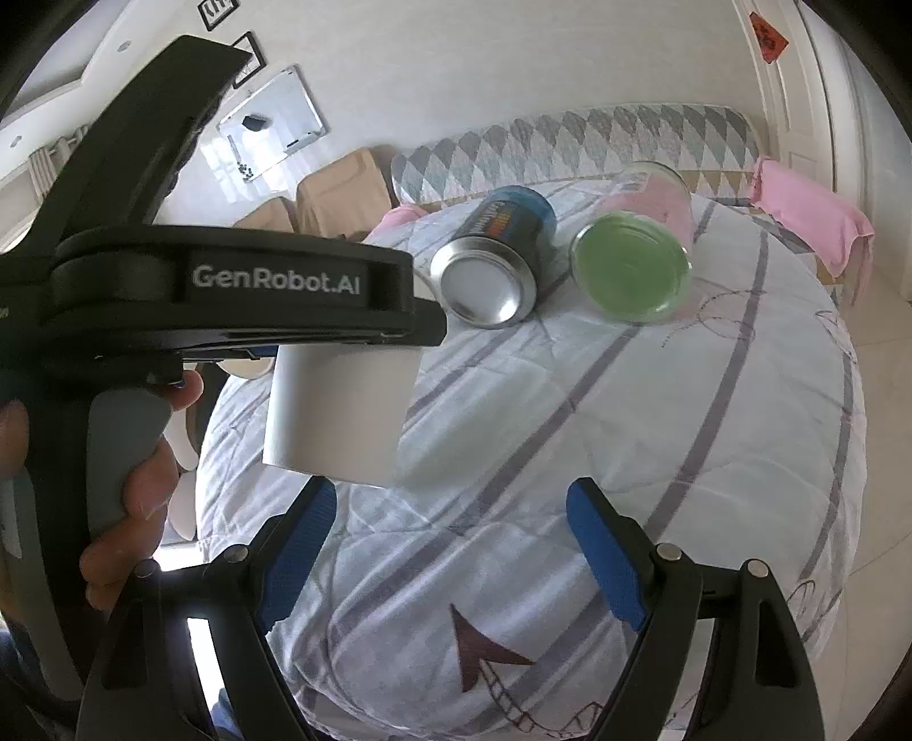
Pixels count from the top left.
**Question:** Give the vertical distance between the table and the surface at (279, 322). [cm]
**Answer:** Its height is 9.7 cm.

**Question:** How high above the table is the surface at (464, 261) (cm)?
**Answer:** It's 4.4 cm up.

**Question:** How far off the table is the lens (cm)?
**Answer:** It's 11.5 cm up.

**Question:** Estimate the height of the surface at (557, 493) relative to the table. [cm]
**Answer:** It's 0.0 cm up.

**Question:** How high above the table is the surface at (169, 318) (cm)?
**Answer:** Its height is 11.1 cm.

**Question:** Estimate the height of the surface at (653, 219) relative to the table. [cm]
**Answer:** Its height is 5.6 cm.

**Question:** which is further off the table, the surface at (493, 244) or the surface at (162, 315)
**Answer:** It's the surface at (162, 315).

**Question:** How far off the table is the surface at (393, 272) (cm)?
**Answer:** Its height is 9.1 cm.

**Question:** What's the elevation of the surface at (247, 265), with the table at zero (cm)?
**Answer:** Its height is 10.9 cm.

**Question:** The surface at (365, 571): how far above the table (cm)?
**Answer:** It's 0.0 cm up.

